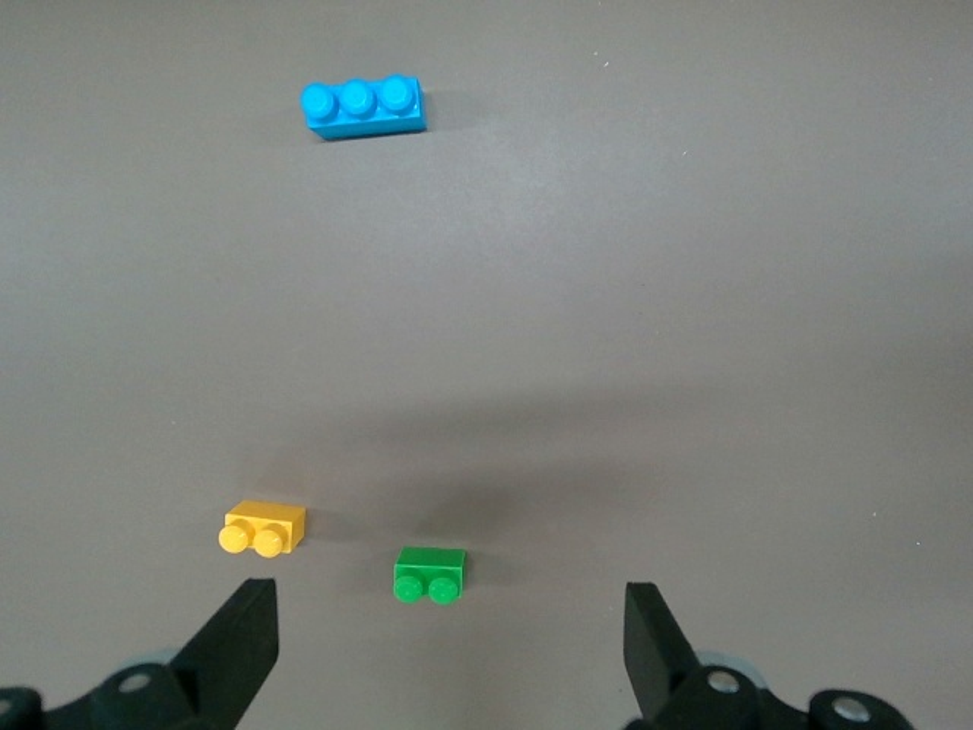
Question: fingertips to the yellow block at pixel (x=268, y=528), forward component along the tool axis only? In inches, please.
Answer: 14.2 inches

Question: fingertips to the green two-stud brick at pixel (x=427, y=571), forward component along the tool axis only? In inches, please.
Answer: 14.3 inches

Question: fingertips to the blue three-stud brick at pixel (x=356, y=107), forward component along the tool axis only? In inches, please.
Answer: 12.8 inches

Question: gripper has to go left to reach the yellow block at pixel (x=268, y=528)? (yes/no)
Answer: yes

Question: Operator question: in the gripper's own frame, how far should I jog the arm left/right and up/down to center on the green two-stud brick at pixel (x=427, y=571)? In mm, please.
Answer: 48 millimeters to the left, 153 millimeters down

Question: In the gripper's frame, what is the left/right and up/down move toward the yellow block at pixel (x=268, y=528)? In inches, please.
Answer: 7.6 inches to the left, 4.4 inches down

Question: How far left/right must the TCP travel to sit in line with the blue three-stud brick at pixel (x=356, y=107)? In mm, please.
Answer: 97 millimeters to the left

